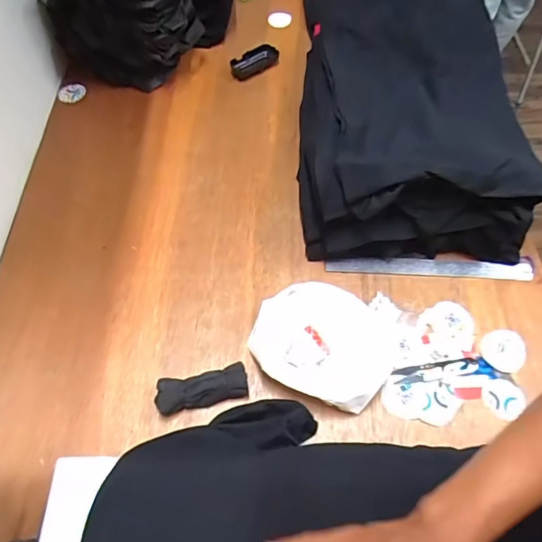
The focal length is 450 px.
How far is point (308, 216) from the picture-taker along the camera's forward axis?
73.4 centimetres

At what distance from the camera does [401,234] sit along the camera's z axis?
26.09 inches

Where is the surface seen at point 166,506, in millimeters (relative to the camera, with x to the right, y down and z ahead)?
(-114, 258, 483)

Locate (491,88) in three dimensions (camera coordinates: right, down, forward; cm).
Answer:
(52.4, -43.2, 106.8)

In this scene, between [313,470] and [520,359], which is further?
[520,359]

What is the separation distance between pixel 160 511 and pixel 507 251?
2.039 ft

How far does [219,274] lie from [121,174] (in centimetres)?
27.2

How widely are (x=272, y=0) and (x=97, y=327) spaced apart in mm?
869

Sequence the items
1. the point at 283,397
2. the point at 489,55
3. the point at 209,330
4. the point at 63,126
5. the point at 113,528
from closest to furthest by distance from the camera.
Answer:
the point at 113,528 → the point at 283,397 → the point at 209,330 → the point at 63,126 → the point at 489,55

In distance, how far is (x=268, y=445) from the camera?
56.5cm

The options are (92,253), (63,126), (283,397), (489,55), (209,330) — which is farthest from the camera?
(489,55)

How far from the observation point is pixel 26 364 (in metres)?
0.665

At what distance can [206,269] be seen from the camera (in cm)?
73.6

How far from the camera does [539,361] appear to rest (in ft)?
2.139

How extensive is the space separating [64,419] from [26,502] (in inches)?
4.21

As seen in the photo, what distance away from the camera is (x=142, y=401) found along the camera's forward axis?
2.067 feet

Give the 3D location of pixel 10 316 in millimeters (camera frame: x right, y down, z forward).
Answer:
(-412, 72, 707)

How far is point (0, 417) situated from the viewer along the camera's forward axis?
24.42 inches

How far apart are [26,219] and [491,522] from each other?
0.816m

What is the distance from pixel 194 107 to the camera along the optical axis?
913mm

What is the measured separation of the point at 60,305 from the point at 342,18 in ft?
2.469

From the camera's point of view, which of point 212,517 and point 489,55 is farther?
point 489,55
